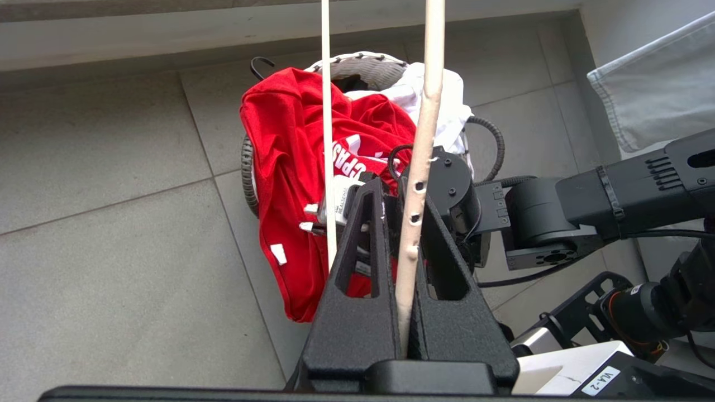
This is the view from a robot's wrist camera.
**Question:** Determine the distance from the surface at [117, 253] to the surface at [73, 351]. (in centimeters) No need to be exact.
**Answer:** About 19 centimetres.

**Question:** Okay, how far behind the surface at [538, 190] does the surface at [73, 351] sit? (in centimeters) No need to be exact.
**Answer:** About 33 centimetres.

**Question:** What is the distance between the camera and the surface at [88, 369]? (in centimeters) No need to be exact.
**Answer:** About 67 centimetres.

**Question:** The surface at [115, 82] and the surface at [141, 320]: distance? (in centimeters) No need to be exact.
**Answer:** About 47 centimetres.

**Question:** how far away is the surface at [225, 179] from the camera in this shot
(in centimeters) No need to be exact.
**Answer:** About 80 centimetres.

